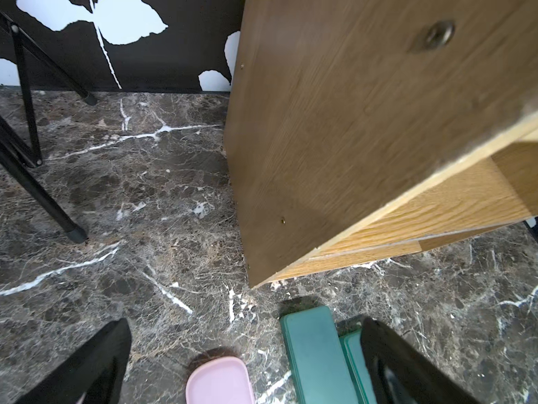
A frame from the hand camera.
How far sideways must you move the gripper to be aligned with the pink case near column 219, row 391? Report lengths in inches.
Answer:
About 1.3 inches to the left, I think.
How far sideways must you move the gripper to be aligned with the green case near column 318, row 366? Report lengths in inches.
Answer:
About 3.4 inches to the right, I think.
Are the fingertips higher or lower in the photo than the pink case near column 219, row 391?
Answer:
In the photo, the fingertips appear higher than the pink case near column 219, row 391.
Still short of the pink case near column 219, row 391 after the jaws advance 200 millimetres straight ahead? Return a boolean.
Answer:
false
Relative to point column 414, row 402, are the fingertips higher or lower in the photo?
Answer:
In the photo, the fingertips appear higher than point column 414, row 402.
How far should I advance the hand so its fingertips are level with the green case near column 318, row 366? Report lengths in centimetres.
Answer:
Around 10.7 centimetres to go.
